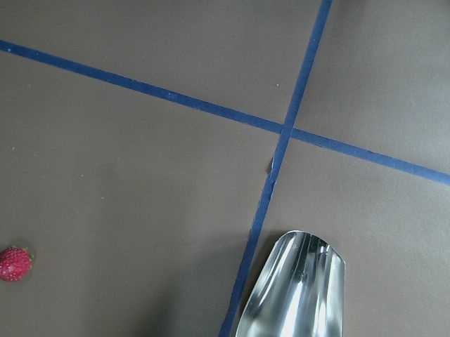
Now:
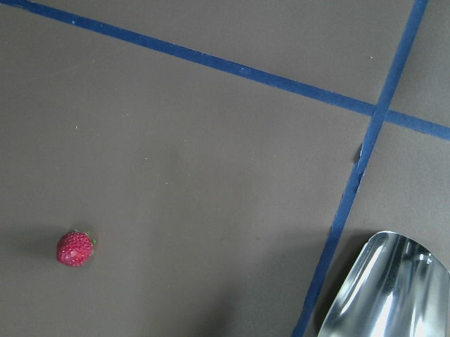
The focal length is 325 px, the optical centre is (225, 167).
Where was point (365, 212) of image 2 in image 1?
[278, 215]
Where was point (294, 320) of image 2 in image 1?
[222, 315]
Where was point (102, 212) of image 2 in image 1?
[40, 227]
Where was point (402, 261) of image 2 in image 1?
[308, 254]
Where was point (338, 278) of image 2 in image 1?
[257, 273]
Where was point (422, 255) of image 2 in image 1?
[322, 248]
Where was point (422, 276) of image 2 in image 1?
[323, 267]
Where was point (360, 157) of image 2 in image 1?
[272, 169]
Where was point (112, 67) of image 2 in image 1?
[48, 92]
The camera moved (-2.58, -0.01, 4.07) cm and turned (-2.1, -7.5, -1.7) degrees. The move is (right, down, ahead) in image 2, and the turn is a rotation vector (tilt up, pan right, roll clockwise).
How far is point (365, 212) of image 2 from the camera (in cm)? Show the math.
In image 1: (278, 215)
Lens distortion: small
Without the rotation = (278, 215) rotated by (2.1, 7.5, 1.7) degrees = (321, 206)
Shift in x = 321 - 365 = -44 px
Pixels from centre = 321 - 225 = 96 px
Depth = (focal length × move right - pixels from centre × move ahead) / shift = (325 × (-2.58) - 96 × 4.07) / (-44) = (-838.5 - 390.72) / (-44) = -1229.22 / (-44) = 27.9 cm
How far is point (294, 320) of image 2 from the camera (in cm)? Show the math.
In image 1: (222, 315)
Lens distortion: small
Without the rotation = (222, 315) rotated by (2.1, 7.5, 1.7) degrees = (260, 302)
Shift in x = 260 - 294 = -34 px
Pixels from centre = 260 - 225 = 35 px
Depth = (focal length × move right - pixels from centre × move ahead) / shift = (325 × (-2.58) - 35 × 4.07) / (-34) = (-838.5 - 142.45) / (-34) = -980.95 / (-34) = 28.9 cm
